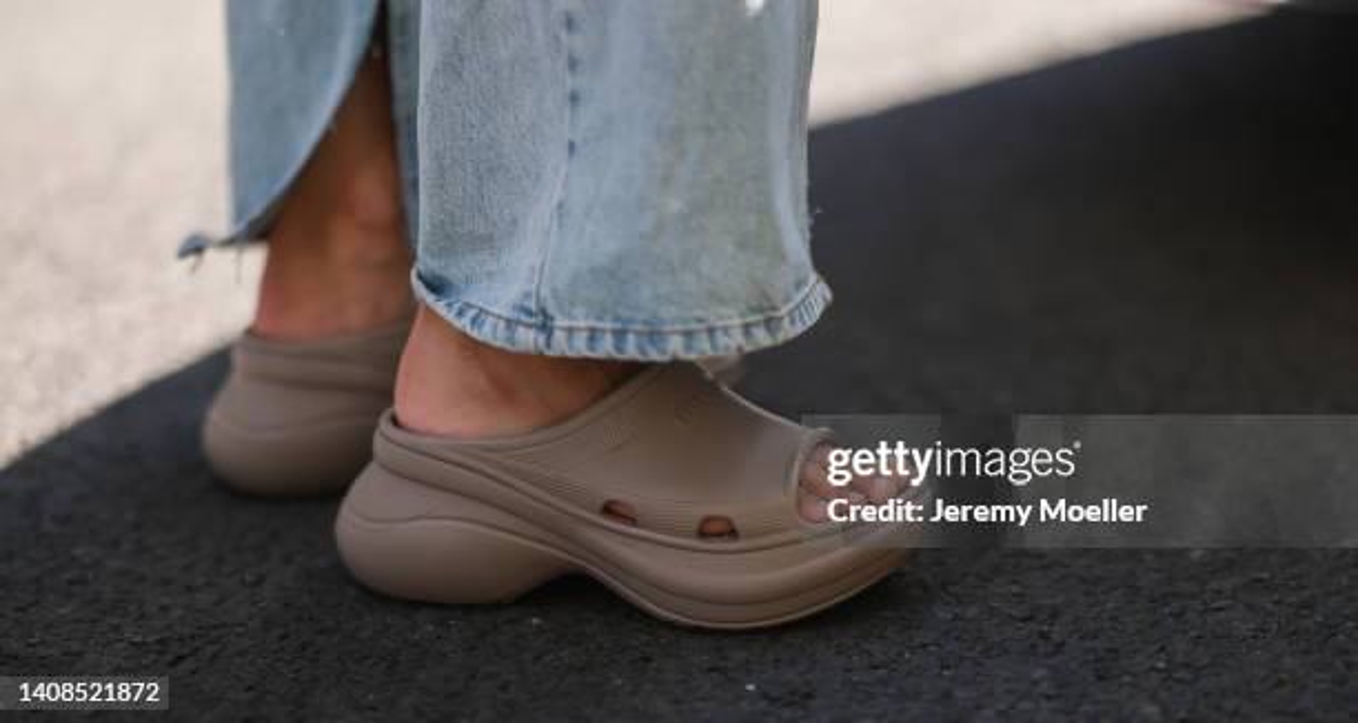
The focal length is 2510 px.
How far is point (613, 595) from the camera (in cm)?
124.4
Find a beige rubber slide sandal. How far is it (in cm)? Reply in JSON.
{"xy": [611, 511], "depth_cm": 121.1}
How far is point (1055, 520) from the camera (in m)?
1.314
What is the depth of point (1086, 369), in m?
1.552
